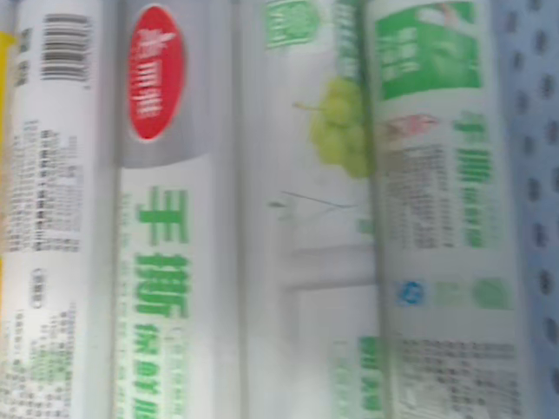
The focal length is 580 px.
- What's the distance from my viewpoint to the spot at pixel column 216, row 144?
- 21.8 cm
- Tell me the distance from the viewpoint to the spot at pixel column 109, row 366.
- 20.4 cm
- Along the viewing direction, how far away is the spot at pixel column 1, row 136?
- 22.4 cm
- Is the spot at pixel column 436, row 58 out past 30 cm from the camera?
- no
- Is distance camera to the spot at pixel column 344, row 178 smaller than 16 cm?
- no
